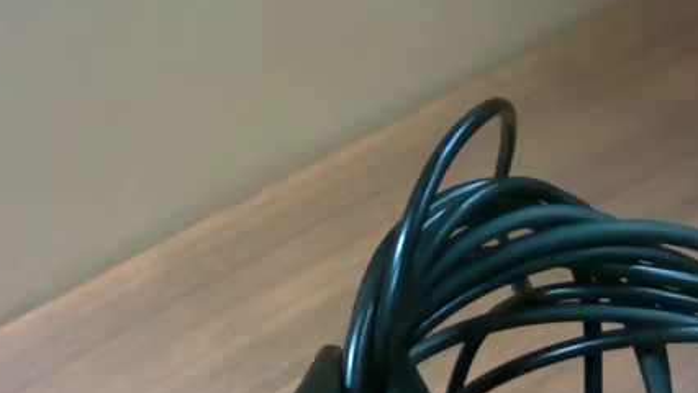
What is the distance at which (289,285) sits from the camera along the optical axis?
0.479 metres

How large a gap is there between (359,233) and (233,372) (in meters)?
0.164

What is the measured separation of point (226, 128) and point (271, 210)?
0.315 feet

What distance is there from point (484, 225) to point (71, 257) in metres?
0.553

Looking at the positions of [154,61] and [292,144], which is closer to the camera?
[154,61]

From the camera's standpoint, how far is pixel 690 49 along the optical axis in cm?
55.2

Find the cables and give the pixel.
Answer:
(613, 266)

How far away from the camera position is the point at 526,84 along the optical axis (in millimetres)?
590

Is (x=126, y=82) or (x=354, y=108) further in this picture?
(x=354, y=108)

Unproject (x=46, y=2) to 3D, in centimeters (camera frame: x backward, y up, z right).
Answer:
(-42.5, 15.5, -24.1)

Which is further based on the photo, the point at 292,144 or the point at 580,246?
the point at 292,144

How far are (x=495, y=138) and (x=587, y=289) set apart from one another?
1.466ft

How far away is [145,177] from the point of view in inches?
21.39

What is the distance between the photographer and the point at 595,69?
573 mm

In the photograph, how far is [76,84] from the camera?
0.469 m

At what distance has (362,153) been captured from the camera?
586 mm

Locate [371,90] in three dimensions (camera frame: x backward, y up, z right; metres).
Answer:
(-0.595, 0.119, 0.025)

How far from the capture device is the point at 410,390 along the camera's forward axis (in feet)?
0.244
